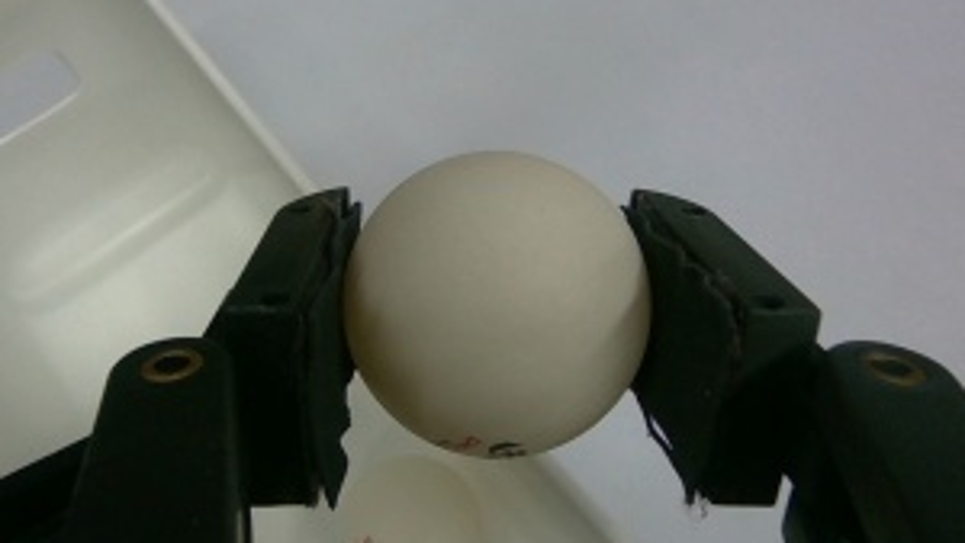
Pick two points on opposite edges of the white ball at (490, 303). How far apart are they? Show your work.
Real size ≈ 3.8 cm
Edges: (345, 303), (648, 303)
Size in the image = 648 - 345 = 303 px
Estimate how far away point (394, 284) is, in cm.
8.5
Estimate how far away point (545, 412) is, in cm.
8.0
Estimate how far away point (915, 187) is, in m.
0.258
